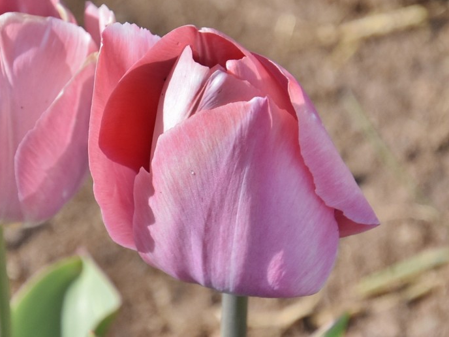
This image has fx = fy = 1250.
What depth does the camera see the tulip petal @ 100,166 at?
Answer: Approximately 23.5 centimeters.
